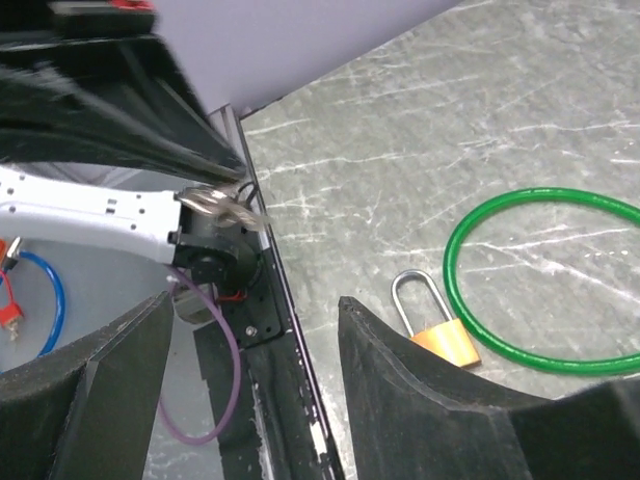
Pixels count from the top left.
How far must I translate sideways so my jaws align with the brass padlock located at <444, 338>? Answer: I'd say 6.8in right.
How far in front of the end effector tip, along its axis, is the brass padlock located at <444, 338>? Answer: Still 5.2in.
